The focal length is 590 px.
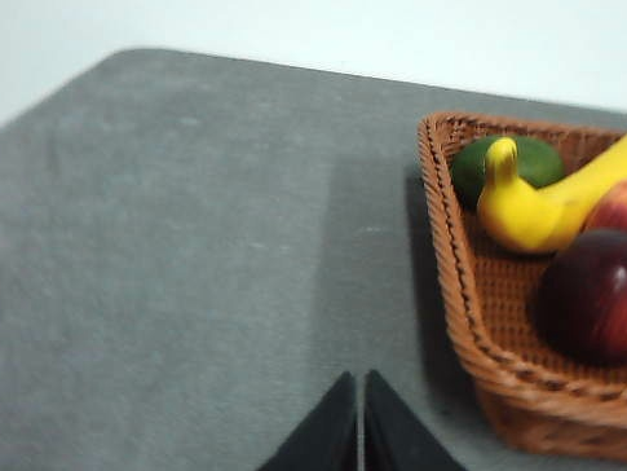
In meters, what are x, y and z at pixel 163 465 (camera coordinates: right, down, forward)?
(-0.059, 0.091, 0.237)

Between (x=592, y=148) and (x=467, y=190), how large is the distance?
117mm

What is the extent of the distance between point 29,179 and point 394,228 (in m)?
0.251

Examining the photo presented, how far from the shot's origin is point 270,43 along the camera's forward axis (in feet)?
2.297

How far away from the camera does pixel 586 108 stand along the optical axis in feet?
2.311

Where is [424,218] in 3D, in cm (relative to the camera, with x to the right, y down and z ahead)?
(8.2, -1.3, 42.7)

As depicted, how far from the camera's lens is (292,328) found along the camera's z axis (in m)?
0.312

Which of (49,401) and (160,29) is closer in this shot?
(49,401)

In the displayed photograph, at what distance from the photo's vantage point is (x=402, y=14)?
2.203 ft

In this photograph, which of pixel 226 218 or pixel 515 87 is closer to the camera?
pixel 226 218

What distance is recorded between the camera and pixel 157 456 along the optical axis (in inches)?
9.46

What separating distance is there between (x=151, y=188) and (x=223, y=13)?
1.121ft

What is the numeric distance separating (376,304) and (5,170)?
275 millimetres

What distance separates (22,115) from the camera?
19.91 inches

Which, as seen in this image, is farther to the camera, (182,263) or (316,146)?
(316,146)

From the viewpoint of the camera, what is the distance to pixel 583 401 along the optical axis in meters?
0.205

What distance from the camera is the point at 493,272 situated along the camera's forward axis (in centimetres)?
35.5

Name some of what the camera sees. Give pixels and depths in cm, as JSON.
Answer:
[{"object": "yellow banana", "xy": [572, 189], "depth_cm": 36.7}, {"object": "green fruit", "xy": [539, 162], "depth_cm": 39.2}, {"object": "plum", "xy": [604, 295], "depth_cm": 26.5}, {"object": "brown wicker basket", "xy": [584, 395], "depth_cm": 20.7}]
